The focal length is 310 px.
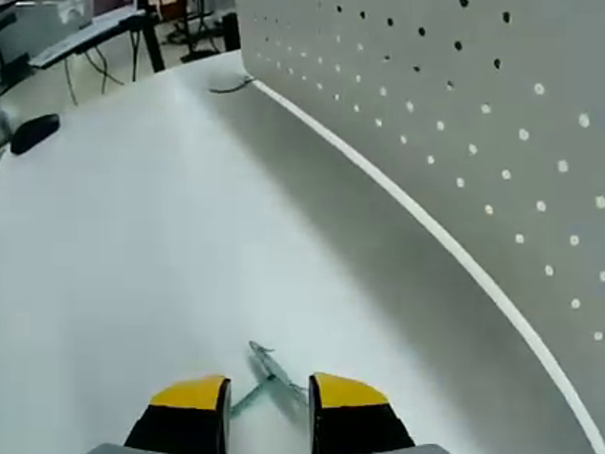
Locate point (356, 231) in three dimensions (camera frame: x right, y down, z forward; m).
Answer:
(0.037, 0.003, 0.209)

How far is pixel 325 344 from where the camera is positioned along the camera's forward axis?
6.14 inches

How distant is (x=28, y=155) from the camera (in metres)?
0.31

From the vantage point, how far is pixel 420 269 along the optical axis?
0.19m

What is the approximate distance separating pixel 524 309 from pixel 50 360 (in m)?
0.30

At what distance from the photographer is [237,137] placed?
0.29 metres

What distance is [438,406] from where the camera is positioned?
0.424ft

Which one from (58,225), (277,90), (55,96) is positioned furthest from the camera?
(55,96)

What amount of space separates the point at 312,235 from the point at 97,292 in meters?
0.15

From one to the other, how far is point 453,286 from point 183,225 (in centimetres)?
19.1

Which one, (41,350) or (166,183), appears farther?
(166,183)

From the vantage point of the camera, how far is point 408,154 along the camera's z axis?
0.661 ft

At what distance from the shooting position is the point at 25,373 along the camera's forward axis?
12.3 centimetres

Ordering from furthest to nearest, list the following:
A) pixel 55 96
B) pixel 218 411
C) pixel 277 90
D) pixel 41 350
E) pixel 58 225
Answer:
1. pixel 55 96
2. pixel 277 90
3. pixel 58 225
4. pixel 41 350
5. pixel 218 411

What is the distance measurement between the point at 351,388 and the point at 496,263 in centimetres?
12.9

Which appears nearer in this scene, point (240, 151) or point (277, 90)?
point (240, 151)

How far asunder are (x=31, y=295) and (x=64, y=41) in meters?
0.74

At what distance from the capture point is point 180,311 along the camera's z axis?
0.17m

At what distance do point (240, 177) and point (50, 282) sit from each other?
17.9cm

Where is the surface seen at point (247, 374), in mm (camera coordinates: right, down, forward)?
(-27, 76, 143)

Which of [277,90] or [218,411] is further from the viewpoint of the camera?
[277,90]

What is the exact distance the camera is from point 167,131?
309 millimetres

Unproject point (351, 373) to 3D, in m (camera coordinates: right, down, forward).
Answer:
(0.027, 0.075, 0.145)
